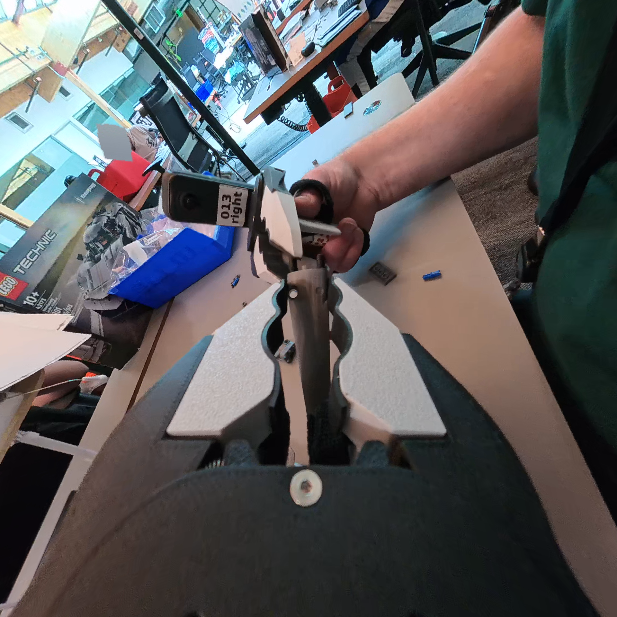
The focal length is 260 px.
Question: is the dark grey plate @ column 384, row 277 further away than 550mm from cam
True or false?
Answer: false

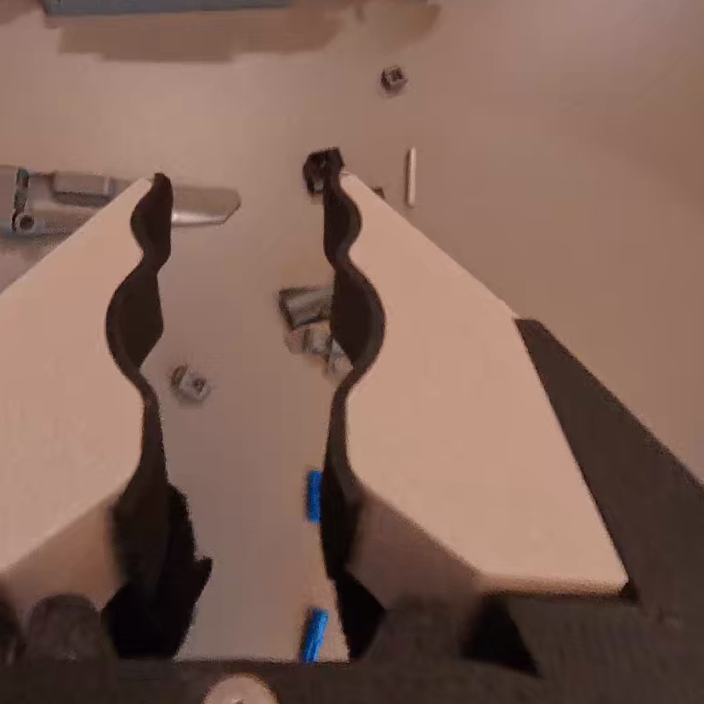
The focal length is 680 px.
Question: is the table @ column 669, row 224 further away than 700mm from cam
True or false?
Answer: false

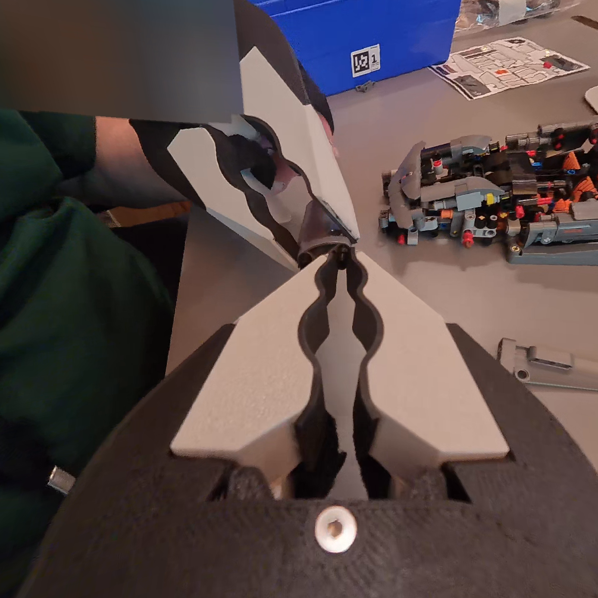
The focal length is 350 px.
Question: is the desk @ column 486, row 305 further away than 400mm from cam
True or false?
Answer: false

